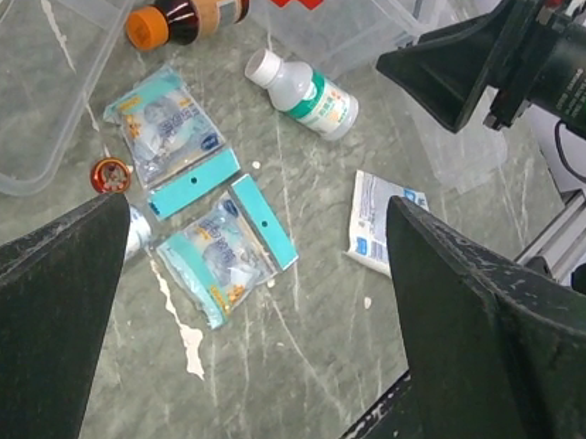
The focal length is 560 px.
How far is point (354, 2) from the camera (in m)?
0.439
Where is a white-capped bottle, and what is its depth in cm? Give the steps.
Position in the image: (302, 94)
Edge pixels: (252, 58), (350, 128)
Apparent size = √((350 - 252)² + (128 - 58)²) = 120 px
Physical size ≈ 10.4 cm
Depth = focal length · physical size / apparent size = 560 · 10.4 / 120 = 48.5 cm
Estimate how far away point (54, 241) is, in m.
0.104
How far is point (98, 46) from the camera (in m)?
0.399
